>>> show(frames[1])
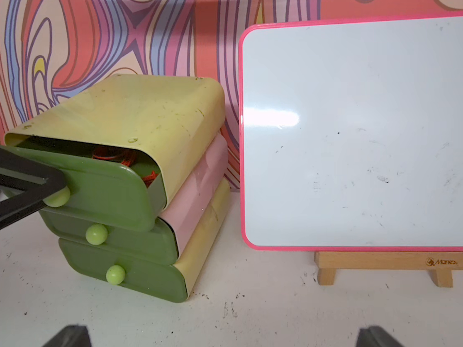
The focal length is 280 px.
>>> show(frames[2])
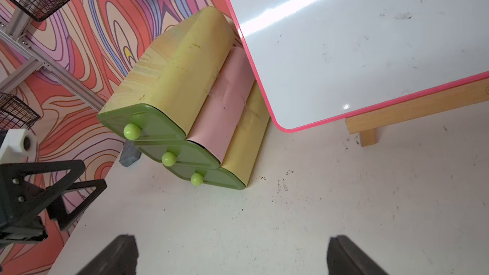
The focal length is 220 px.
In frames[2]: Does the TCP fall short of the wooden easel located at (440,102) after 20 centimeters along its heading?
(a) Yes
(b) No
(b)
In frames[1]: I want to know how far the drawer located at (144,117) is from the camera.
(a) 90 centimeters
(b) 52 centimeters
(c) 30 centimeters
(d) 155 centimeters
(c)
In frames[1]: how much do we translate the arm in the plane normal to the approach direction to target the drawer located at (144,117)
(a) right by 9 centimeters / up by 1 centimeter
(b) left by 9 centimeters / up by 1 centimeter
(b)
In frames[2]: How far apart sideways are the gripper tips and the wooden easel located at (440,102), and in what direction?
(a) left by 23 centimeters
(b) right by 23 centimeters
(b)
